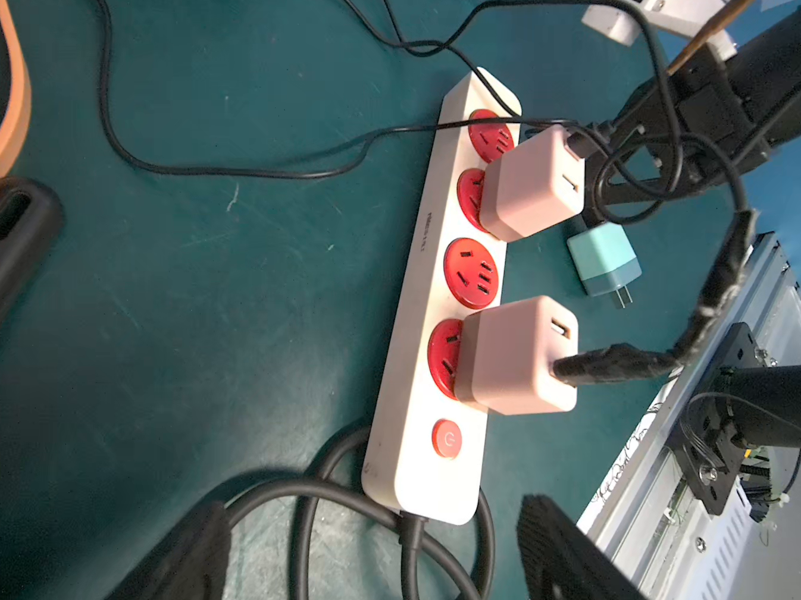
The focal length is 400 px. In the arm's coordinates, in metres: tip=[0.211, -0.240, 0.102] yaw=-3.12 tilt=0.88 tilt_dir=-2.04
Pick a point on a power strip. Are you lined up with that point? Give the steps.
Power strip: at (427, 432)
Where the gripper would land if lowered vertically: (271, 450)
Offset right in the image ≈ 0.058 m
Offset up in the image ≈ 0.006 m
Image right, in the arm's axes = (cos(yaw), sin(yaw)) = (cos(-3.12), sin(-3.12)) = (-1.000, -0.022)
Image up, in the arm's axes = (-sin(yaw), cos(yaw)) = (0.022, -1.000)
Move = offset right · image right + offset up · image up = 0.058 · (-1.000, -0.022) + 0.006 · (0.022, -1.000) = (-0.058, -0.007) m
Target = tip + move = (0.211, -0.240) + (-0.058, -0.007) = (0.153, -0.247) m
Distance to move = √((-0.058)² + (-0.007)²) = 0.058 m
Lined up (within 0.02 m)? 0.058 ≥ 0.02, so no
